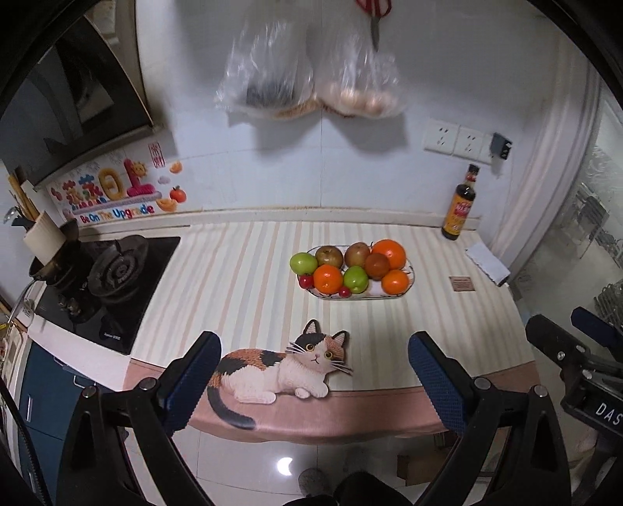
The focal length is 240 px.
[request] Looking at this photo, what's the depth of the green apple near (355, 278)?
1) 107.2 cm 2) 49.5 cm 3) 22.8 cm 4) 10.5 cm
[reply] 2
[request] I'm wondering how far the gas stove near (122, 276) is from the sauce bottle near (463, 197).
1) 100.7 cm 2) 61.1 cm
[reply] 1
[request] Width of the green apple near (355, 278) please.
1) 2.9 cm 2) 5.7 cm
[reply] 2
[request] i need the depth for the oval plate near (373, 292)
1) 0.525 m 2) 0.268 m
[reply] 1
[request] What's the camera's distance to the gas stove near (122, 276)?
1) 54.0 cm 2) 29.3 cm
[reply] 1
